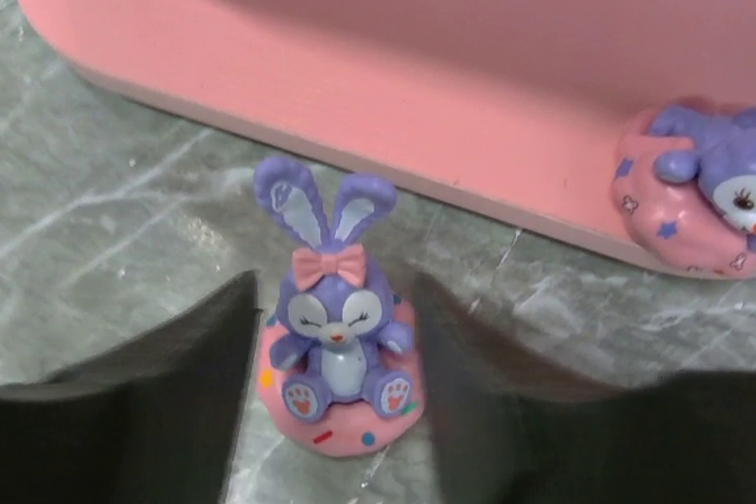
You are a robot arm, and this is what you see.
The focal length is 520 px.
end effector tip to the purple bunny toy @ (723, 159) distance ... 11.2 cm
